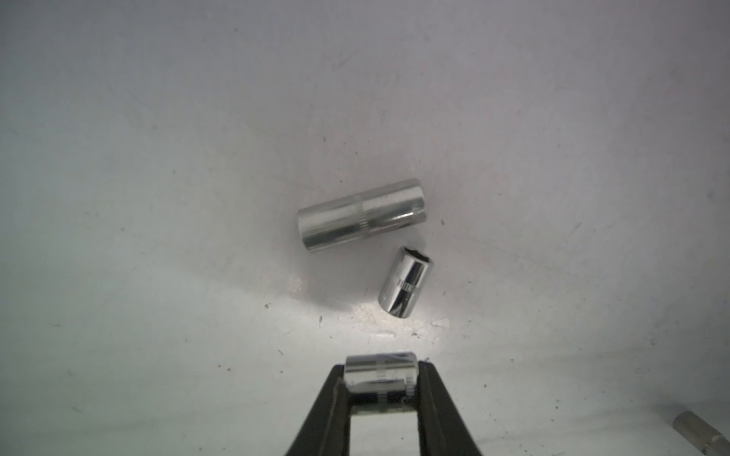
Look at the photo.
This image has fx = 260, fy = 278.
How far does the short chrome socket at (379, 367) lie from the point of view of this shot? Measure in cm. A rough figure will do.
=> The depth is 8 cm.
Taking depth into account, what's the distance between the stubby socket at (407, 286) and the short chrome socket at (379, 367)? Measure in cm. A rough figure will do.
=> 3 cm
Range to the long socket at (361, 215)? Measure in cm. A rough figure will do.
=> Its depth is about 10 cm.
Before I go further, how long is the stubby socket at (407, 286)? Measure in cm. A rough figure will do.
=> I'd guess 3 cm.
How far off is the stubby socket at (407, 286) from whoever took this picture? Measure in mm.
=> 105 mm, roughly.
